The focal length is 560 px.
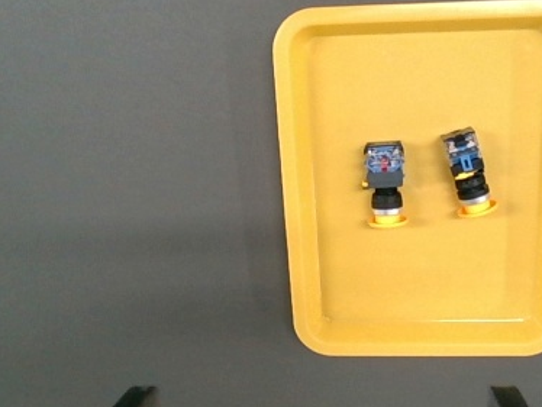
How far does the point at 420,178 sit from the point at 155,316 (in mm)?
322

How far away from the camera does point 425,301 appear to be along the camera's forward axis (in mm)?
560

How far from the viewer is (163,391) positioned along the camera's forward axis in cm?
65.7

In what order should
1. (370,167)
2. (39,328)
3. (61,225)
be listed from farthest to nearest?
1. (39,328)
2. (61,225)
3. (370,167)

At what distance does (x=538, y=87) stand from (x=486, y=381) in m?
0.309

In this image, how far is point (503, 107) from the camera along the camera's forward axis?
492mm

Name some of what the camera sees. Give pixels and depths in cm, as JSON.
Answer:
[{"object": "yellow tray", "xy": [347, 149], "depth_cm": 53.4}]

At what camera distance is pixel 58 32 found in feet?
1.864

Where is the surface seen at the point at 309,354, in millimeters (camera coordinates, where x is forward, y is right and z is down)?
(604, 42, 163)

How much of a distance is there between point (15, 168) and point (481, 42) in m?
0.481

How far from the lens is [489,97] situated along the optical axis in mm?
492

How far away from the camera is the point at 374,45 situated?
50.2 cm

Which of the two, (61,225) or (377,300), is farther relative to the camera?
(61,225)

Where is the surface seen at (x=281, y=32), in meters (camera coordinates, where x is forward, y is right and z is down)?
(0.489, 0.011, -0.148)

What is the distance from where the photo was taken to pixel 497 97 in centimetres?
49.1

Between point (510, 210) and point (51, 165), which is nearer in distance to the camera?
point (510, 210)

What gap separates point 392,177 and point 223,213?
0.586ft

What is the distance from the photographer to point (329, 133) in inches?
20.98
